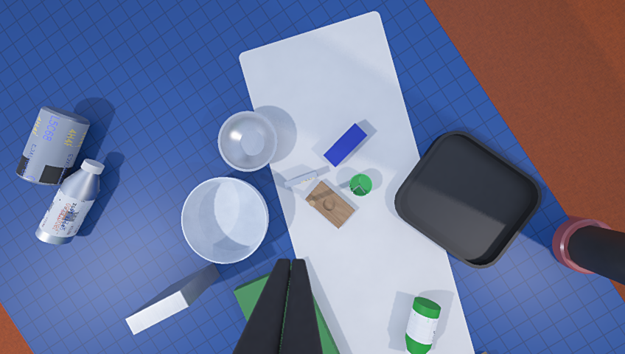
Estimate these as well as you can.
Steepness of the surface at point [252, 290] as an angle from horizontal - 0 deg
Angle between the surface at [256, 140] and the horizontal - 0 deg
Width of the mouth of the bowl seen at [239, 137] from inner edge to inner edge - 9.2 cm
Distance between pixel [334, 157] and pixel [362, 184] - 6.8 cm
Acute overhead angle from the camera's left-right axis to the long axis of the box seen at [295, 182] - 20 deg
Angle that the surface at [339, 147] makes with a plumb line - 90 deg
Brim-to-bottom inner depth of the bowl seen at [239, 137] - 2.9 cm
